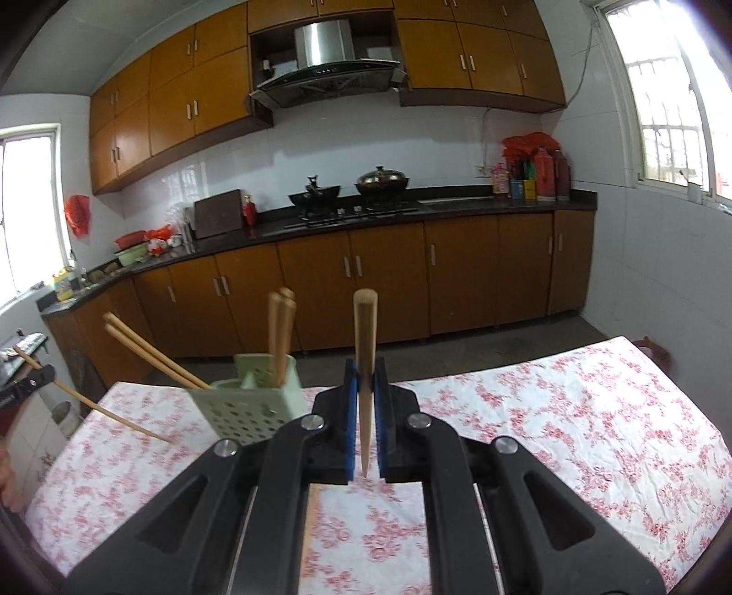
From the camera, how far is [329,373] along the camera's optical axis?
1.480 metres

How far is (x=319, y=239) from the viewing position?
1.355m

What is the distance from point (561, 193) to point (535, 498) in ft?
6.506

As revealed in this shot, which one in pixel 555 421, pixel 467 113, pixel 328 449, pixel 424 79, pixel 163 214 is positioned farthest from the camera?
pixel 163 214

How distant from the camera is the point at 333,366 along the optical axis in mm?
1542

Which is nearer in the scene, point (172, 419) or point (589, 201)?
point (172, 419)

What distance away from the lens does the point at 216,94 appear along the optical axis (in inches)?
46.11

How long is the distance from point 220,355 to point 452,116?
2241mm

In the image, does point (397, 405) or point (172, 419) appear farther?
point (172, 419)

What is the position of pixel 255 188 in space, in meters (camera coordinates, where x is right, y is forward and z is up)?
(-0.768, 1.764, 0.771)

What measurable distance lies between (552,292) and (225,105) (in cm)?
227.6

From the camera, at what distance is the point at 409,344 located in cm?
164.3

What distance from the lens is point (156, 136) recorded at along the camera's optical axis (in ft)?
4.064

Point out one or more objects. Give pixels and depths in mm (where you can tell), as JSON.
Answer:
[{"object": "lidded pot", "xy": [382, 181], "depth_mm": 1418}, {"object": "wok", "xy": [315, 195], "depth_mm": 1397}, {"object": "steel range hood", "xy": [321, 46]}]

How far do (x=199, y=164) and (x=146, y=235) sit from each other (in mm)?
718

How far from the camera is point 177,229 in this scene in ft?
5.812

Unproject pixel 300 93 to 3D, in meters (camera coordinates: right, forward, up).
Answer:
(-0.386, 1.330, 1.235)

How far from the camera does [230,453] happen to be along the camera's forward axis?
6.3 centimetres
